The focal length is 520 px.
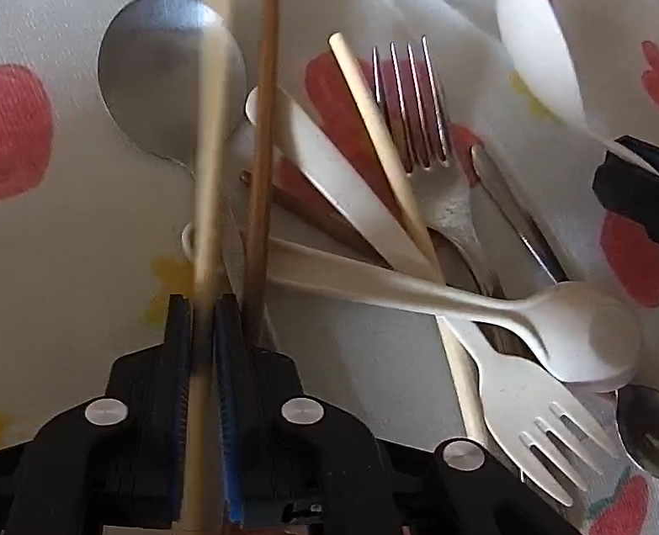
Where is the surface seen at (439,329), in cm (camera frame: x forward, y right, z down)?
(14.9, 3.3, 1.8)

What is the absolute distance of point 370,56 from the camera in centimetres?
16.4

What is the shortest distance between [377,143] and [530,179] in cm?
6.3

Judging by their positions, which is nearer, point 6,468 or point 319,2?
point 6,468

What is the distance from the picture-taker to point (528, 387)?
0.14 meters

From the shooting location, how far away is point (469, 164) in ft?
0.54

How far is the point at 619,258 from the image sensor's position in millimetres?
176

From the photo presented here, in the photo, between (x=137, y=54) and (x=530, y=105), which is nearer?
(x=137, y=54)

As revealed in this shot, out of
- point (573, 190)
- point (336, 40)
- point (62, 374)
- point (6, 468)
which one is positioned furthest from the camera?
point (573, 190)

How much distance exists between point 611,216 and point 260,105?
139 mm

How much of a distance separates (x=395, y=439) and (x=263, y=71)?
0.11 m

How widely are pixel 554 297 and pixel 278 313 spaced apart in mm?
76

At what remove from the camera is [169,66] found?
13.5 cm

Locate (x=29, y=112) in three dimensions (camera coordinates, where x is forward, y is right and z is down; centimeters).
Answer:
(12.9, -8.7, -4.5)

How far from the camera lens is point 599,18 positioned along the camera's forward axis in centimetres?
20.7

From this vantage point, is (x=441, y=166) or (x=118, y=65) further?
(x=441, y=166)

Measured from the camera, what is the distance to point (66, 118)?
0.431 ft

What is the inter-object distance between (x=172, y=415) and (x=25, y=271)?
7.1 cm

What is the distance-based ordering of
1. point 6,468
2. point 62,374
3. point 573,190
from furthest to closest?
point 573,190 > point 62,374 > point 6,468

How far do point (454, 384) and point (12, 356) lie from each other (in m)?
0.12

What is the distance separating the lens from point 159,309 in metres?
0.13

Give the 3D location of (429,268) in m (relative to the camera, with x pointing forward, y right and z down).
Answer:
(0.142, 0.028, 0.001)

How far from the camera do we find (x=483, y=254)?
0.519ft
